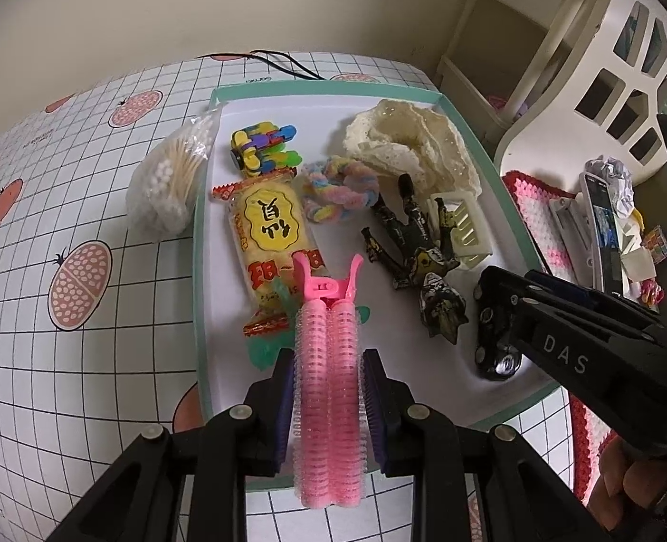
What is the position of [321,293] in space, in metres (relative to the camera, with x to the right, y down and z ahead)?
(-0.005, 0.010, 0.125)

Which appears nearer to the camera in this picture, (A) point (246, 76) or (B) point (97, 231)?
(B) point (97, 231)

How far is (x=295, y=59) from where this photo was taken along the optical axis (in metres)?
0.279

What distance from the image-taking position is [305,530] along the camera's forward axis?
0.113 m

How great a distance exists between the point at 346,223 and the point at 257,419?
0.448ft

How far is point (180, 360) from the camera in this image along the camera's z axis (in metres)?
0.140

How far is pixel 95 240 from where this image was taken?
15.6 centimetres

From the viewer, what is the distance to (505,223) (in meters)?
0.210

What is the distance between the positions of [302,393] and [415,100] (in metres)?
0.275

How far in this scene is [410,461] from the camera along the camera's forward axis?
0.064 metres

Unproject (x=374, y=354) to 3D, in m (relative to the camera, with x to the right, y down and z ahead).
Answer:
(0.016, 0.032, 0.109)

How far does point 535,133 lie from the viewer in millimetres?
214

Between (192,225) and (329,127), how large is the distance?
0.135 m

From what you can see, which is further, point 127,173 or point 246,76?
point 246,76

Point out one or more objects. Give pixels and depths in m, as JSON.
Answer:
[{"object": "pink hair roller", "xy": [330, 385], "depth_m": 0.103}]

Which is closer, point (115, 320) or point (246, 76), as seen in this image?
point (115, 320)

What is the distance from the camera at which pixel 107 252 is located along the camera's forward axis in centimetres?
15.4

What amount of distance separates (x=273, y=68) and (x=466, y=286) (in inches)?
11.63
